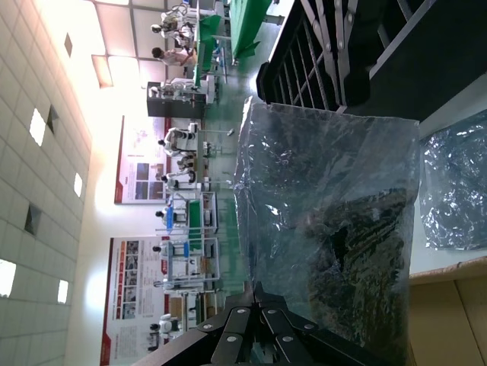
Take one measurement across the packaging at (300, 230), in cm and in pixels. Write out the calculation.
True size ≈ 13.2 cm
Edge pixels: (239, 226), (411, 238)
Apparent size = √((411 - 239)² + (238 - 226)²) = 172 px
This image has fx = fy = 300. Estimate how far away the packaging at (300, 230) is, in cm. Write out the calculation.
Depth = focal length × true size / apparent size = 300 × 13.2 / 172 = 23.0 cm
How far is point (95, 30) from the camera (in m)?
6.866
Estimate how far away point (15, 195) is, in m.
4.350
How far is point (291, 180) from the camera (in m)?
0.216
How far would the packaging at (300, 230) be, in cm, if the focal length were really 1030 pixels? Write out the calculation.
Depth = focal length × true size / apparent size = 1030 × 13.2 / 172 = 79.0 cm
